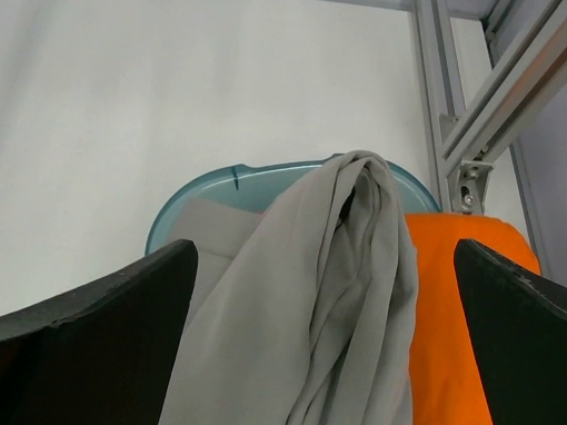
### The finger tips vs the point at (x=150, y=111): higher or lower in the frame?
Lower

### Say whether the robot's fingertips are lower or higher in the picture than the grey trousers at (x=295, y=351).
Higher

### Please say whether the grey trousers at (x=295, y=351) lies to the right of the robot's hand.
No

